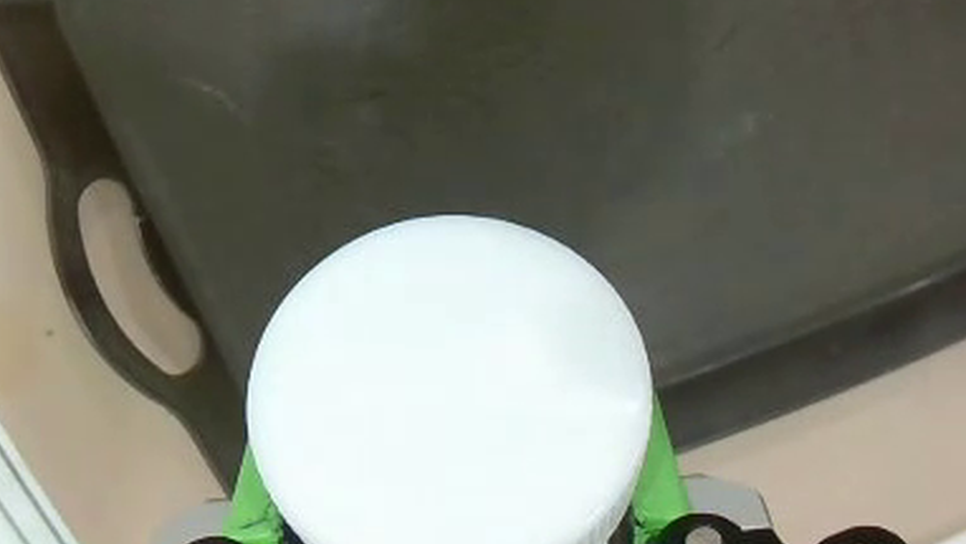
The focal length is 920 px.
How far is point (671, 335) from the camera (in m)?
0.363
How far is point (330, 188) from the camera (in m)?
0.346
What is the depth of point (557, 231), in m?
0.350
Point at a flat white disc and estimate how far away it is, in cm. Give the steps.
Position in the image: (451, 401)
Opposite edges: (248, 387), (649, 437)
Span in pixels = sqrt((649 - 248)**2 + (437 - 387)**2) = 404 px
Real span ~ 5.0 cm
Distance = focal length * real span / span in pixels = 920 * 5.0 / 404 = 11.4 cm
